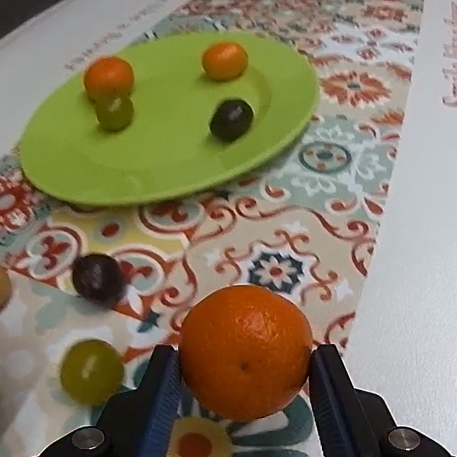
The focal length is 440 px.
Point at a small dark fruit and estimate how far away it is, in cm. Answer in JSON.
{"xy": [232, 117], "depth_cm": 26.0}
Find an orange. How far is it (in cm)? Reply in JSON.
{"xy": [244, 340], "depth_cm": 11.4}
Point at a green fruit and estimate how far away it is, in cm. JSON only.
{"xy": [90, 366], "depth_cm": 16.3}
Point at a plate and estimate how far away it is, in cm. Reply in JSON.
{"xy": [165, 155], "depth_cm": 27.5}
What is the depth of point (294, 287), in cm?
20.4
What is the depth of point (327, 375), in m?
0.104
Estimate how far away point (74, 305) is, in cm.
21.1
